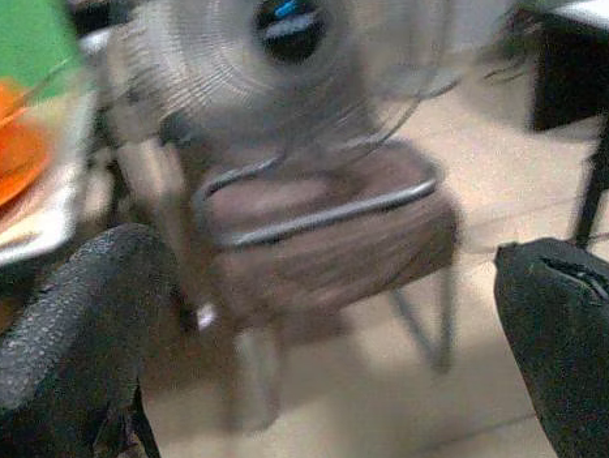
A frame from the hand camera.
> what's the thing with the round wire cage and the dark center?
a fan
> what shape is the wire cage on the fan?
it's round.
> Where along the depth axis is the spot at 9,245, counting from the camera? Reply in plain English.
Relative to the camera, the spot at 9,245 sits at a depth of 36.3 cm.
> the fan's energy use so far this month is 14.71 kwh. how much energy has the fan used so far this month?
the fan has used 14.71 kwh so far this month.
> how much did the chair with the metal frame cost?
i can't tell what it cost from the photo.
